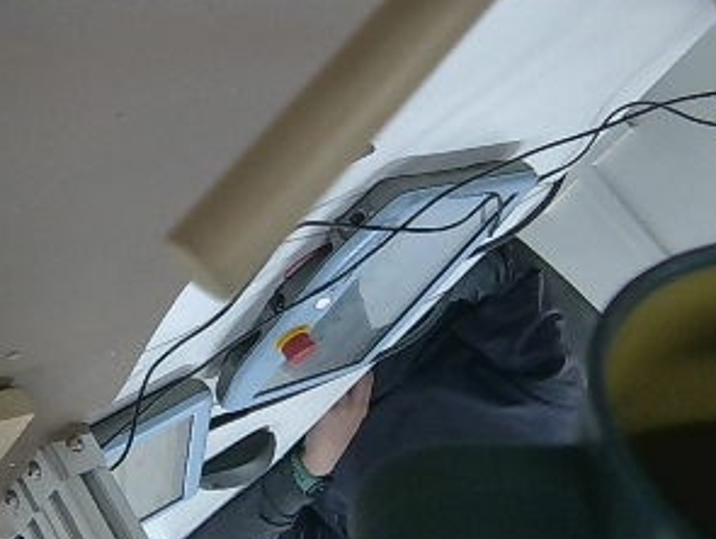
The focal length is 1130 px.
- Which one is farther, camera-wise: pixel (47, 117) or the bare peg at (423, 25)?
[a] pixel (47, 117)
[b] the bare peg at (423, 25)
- a
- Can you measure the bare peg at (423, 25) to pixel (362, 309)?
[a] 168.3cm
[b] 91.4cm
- b
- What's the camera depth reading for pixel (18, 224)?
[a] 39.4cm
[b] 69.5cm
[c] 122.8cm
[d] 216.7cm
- a
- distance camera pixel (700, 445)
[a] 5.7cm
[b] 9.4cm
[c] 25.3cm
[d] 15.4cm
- d
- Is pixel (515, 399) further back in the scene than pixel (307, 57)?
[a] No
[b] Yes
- b
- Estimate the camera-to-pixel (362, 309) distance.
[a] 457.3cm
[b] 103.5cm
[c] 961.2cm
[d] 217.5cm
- b
